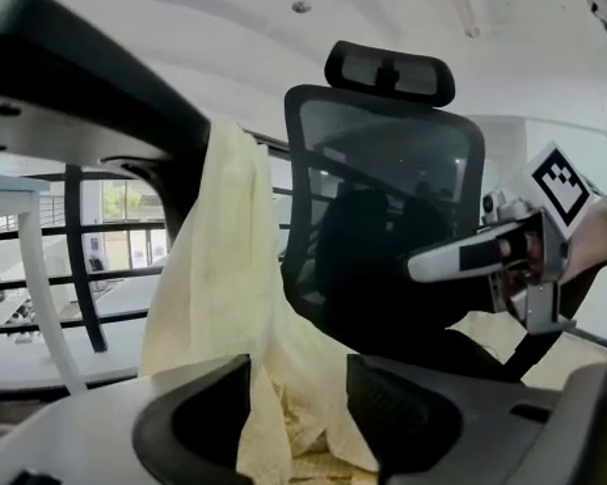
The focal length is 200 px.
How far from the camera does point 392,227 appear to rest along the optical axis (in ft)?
1.26

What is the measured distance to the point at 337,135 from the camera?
0.43m

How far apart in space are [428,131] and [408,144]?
0.258 feet

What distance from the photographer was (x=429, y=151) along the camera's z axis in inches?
16.58

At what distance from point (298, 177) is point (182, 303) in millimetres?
353

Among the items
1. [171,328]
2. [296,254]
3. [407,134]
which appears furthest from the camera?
[407,134]

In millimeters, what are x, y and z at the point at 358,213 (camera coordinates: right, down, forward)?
(111, -60, 390)

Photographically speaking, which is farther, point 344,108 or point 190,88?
point 190,88

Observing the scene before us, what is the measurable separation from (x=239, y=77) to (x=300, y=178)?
15.115ft

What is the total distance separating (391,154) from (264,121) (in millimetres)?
5546

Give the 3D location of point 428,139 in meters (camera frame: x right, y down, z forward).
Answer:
(0.313, -0.264, 0.424)

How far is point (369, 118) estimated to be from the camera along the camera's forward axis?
1.446 feet

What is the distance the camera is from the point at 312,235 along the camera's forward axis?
382 mm

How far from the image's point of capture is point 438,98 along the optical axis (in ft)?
1.36

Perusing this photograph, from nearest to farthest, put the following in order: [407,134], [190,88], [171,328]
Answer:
1. [171,328]
2. [407,134]
3. [190,88]

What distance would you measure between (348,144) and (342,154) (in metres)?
0.03

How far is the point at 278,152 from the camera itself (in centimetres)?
89.6

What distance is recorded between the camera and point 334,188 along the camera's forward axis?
0.40 m

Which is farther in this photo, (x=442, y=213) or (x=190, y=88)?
(x=190, y=88)

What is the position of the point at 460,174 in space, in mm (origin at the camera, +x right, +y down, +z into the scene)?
(390, -173, 406)

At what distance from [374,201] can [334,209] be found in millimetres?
87

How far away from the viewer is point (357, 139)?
432 mm

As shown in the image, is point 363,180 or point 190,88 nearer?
point 363,180
